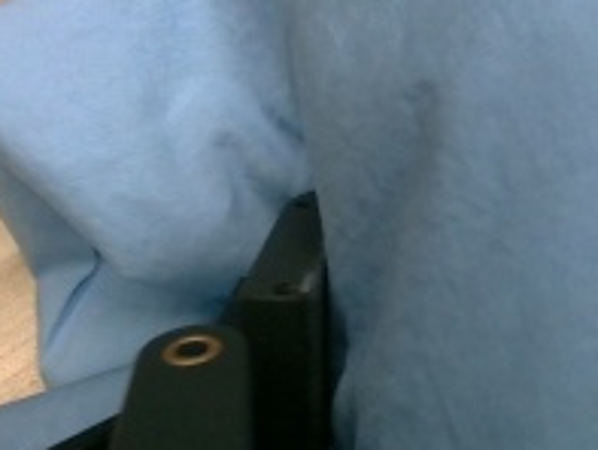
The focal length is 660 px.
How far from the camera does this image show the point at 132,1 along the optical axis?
10.8cm

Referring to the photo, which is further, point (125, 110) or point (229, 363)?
point (125, 110)

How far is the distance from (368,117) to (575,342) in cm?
3.6

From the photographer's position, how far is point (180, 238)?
10.4cm

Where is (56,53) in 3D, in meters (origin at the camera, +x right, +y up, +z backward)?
(-0.036, 0.026, -0.105)

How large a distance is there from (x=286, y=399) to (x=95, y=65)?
6.0 centimetres

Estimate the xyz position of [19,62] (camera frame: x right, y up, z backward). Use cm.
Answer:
(-4.0, 2.4, -10.4)

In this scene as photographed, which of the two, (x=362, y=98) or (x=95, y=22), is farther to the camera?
(x=95, y=22)

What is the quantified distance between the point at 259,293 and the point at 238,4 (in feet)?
0.168

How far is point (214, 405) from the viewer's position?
6.4cm

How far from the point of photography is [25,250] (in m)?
0.126

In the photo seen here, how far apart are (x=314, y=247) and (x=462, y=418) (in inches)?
1.27

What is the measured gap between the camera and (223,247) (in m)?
0.105

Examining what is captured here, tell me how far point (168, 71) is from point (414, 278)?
0.060m

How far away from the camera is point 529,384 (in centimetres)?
5.9

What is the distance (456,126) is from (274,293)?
29 millimetres

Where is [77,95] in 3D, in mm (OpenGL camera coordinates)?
(-32, 19, -105)

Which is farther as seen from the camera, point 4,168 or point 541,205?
point 4,168

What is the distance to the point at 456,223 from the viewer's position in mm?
66

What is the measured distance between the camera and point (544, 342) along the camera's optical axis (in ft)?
0.194

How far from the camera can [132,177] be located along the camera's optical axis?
10.5cm
